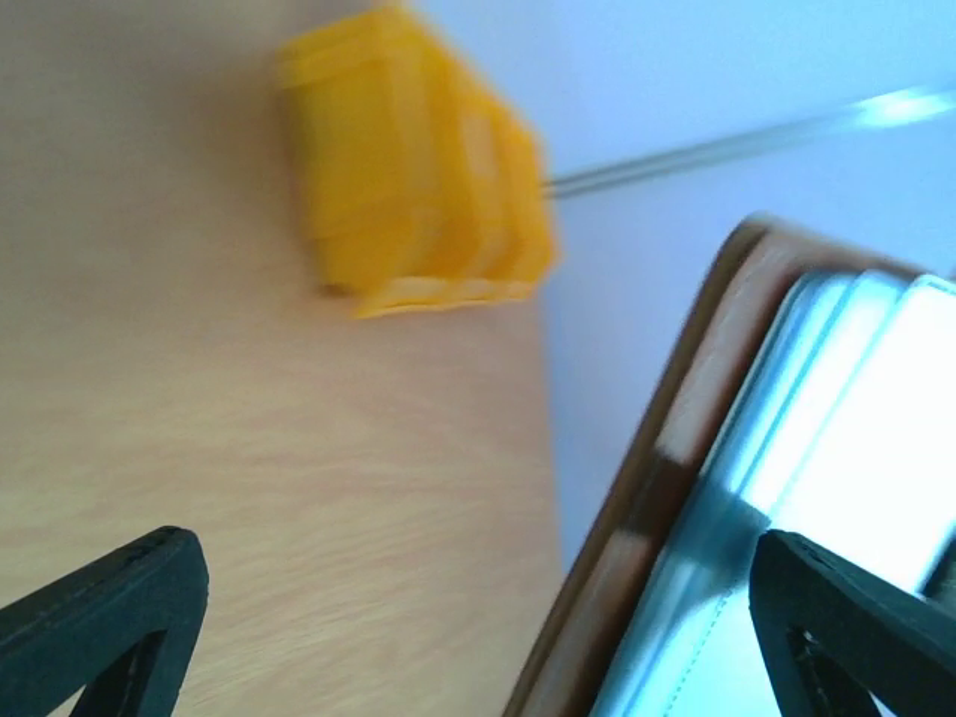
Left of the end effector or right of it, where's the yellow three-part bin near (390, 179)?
left

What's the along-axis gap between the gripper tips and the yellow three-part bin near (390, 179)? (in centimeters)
25.7

